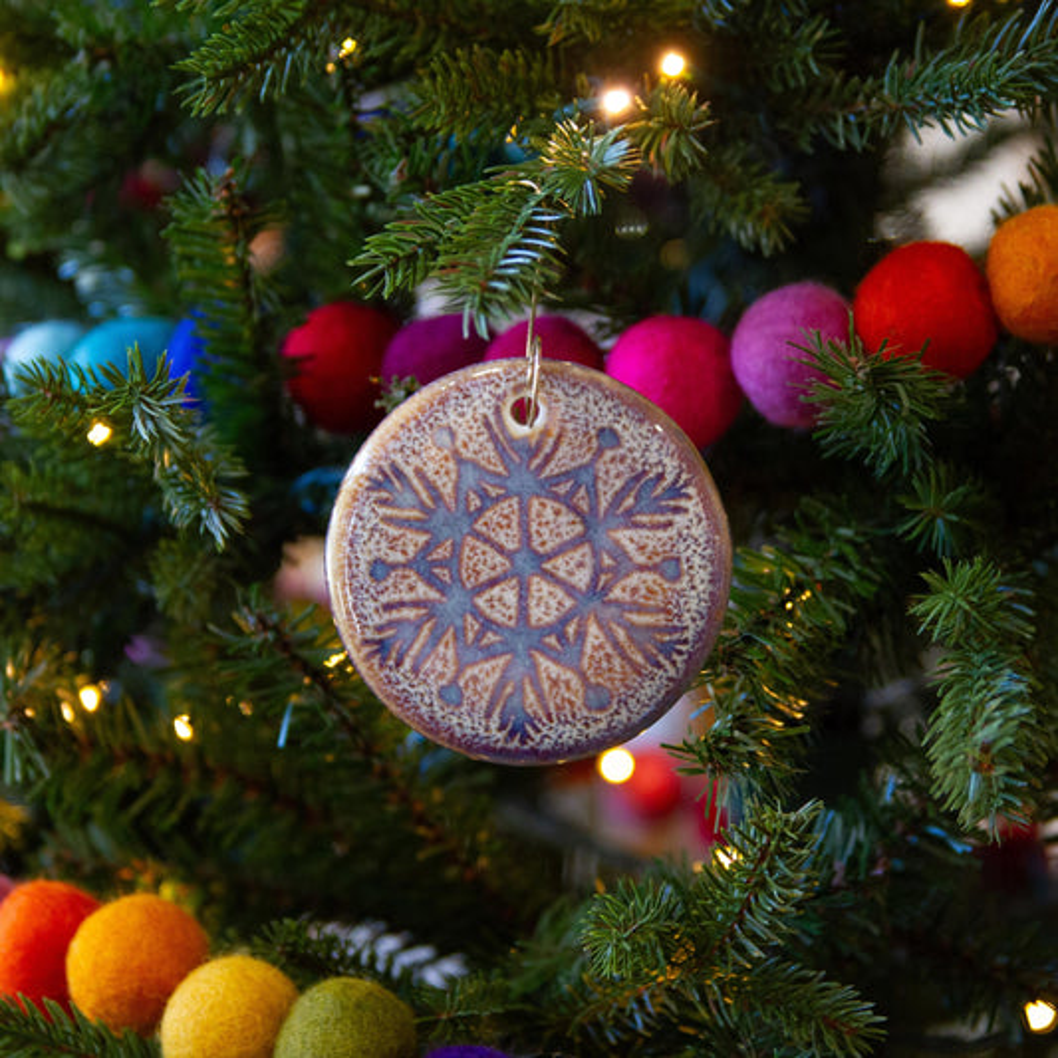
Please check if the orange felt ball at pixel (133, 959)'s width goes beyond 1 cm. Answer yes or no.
yes
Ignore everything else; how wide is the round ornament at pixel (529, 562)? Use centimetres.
6.7 cm
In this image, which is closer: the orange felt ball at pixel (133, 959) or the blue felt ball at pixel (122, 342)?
the orange felt ball
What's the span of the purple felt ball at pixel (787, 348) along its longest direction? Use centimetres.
2.5 cm
